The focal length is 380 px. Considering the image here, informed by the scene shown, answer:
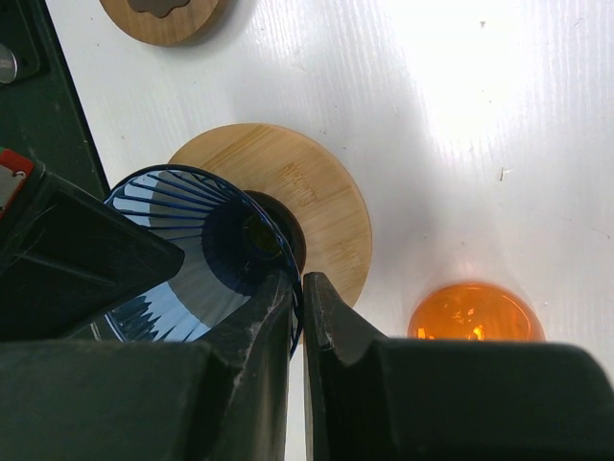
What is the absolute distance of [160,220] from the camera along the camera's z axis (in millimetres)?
172

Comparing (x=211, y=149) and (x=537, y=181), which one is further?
(x=537, y=181)

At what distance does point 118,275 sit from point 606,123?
0.883 ft

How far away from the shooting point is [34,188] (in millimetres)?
101

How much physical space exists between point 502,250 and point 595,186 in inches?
2.54

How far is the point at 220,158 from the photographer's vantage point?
0.183m

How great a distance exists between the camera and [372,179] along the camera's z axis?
261 mm

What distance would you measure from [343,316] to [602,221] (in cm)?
22.4

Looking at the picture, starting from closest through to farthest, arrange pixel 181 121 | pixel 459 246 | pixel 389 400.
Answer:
pixel 389 400 < pixel 459 246 < pixel 181 121

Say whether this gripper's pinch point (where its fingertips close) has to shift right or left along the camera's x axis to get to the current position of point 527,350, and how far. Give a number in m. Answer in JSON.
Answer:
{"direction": "right", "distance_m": 0.022}

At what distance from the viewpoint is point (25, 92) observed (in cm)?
31.5

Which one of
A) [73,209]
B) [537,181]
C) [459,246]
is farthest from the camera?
[459,246]

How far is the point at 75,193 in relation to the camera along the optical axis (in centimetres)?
11.7

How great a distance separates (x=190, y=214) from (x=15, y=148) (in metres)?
0.263

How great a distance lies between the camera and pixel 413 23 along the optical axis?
0.744 ft

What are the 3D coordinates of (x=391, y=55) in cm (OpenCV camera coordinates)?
(5.5, -10.8, 23.5)

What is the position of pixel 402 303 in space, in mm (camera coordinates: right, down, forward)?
(73, 56, 281)

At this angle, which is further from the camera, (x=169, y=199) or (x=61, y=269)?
(x=169, y=199)

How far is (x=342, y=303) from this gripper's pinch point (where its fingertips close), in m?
0.049

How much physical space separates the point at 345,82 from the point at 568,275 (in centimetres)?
19.3

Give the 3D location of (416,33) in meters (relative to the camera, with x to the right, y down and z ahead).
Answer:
(0.068, -0.118, 0.228)

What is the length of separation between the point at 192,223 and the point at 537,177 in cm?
20.9

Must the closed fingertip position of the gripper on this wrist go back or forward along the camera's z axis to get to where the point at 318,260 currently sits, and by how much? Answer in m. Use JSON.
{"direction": "forward", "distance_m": 0.036}

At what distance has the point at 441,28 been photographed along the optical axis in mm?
224

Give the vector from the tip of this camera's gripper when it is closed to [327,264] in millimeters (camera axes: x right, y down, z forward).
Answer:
(14, 0, 36)

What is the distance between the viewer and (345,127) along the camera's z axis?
0.838ft

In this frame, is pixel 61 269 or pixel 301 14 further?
pixel 301 14
